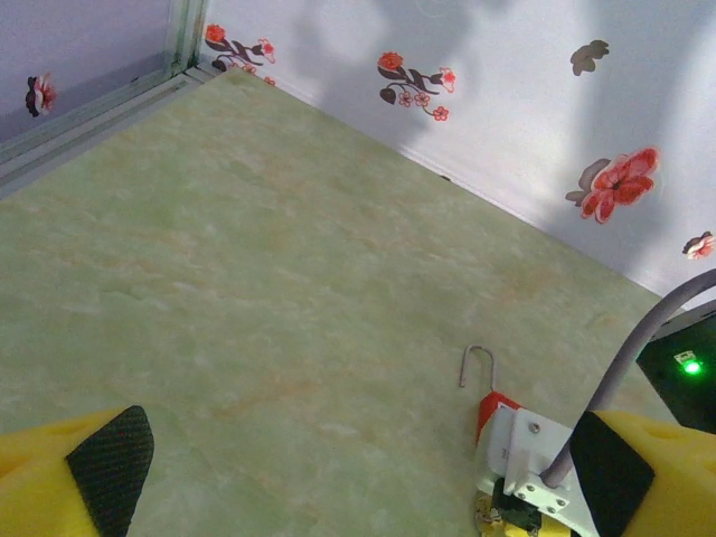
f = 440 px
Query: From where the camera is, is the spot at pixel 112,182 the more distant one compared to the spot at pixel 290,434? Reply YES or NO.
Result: YES
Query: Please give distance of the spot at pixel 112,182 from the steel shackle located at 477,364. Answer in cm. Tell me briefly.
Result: About 36.6cm.
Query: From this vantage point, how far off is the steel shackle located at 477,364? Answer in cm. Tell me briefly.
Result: 41.3cm from the camera.
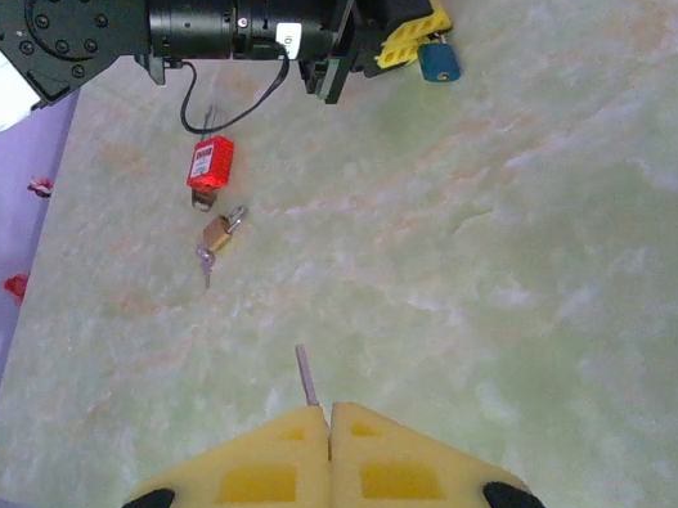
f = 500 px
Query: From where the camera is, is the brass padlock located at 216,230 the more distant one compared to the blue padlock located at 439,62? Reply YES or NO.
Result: YES
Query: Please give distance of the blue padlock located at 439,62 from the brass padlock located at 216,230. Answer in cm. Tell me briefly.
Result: About 23.1cm.
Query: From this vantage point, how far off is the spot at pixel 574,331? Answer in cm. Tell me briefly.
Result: 24.8cm from the camera.
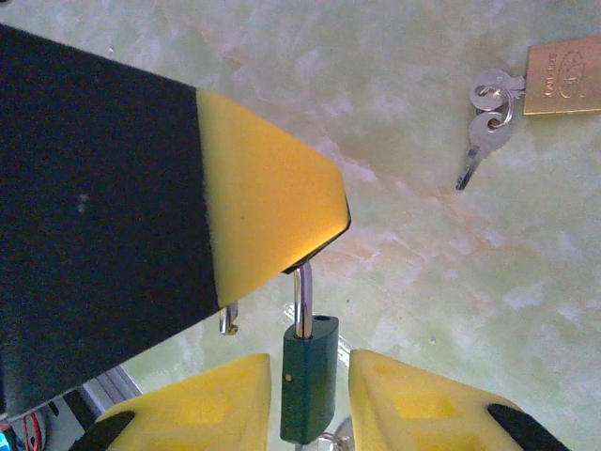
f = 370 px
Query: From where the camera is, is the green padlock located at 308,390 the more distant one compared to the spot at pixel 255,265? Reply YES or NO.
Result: YES
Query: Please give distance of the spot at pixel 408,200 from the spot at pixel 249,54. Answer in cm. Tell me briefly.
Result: About 12.0cm.
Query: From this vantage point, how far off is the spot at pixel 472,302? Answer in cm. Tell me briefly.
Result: 14.5cm from the camera.
